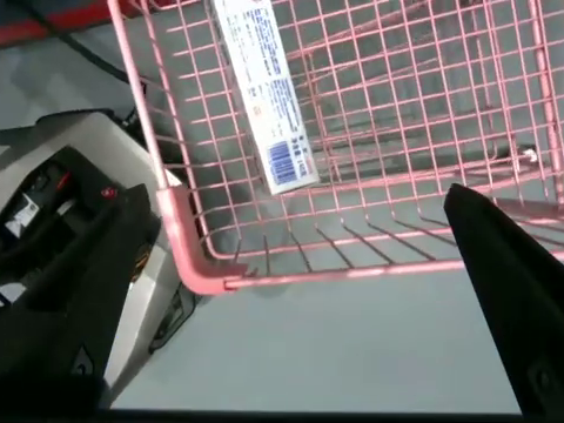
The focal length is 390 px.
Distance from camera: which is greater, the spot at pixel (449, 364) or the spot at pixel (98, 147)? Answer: The more distant is the spot at pixel (449, 364).
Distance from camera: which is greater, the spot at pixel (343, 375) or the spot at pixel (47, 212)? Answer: The more distant is the spot at pixel (343, 375).
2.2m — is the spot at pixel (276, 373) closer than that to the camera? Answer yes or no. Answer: yes
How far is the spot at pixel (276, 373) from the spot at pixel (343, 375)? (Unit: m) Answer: Around 0.179m.
